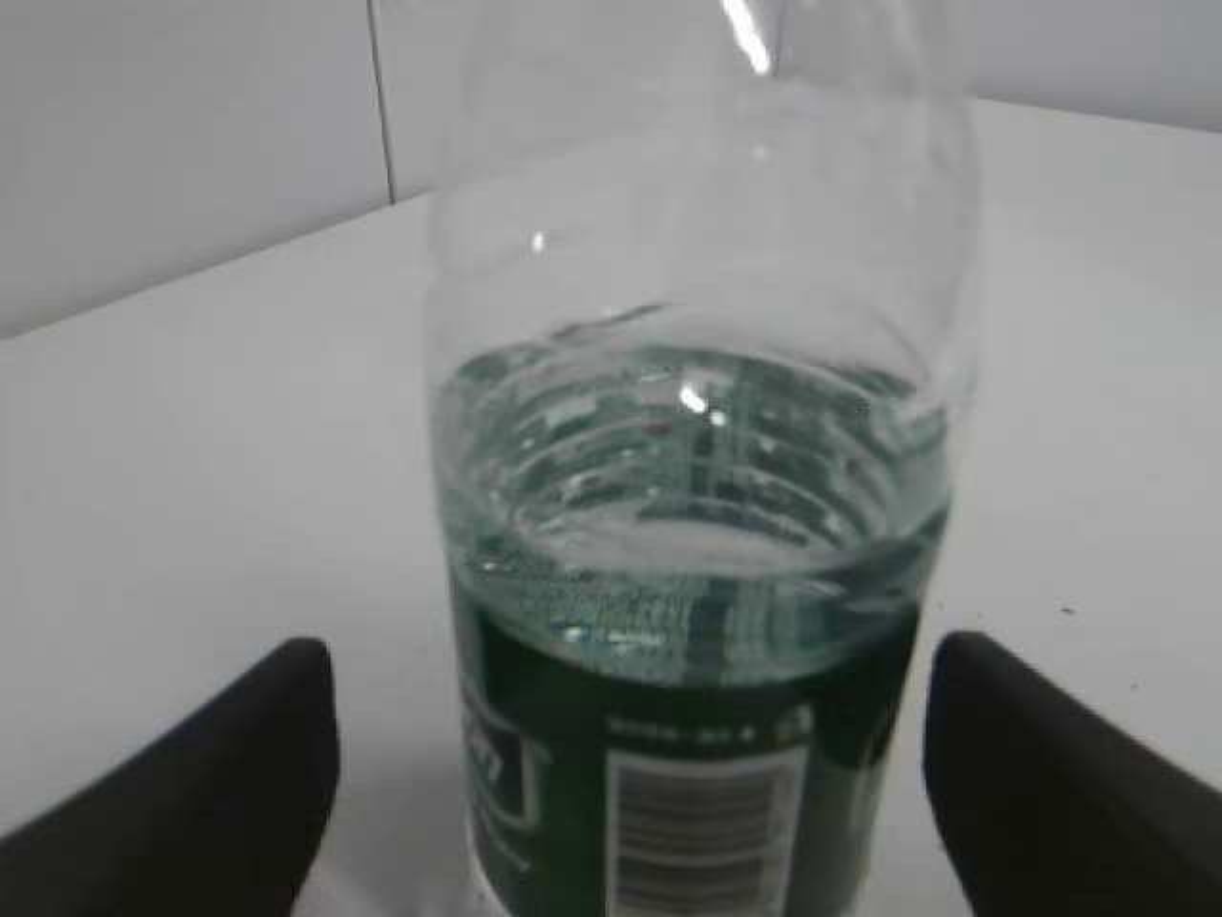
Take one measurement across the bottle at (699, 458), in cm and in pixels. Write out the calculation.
Actual size ≈ 14.6 cm
Opposite edges: (434, 458), (951, 458)
Size in the image = 951 − 434 = 517 px
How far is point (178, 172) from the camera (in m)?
0.35
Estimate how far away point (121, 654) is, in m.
0.20
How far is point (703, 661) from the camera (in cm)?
9.3
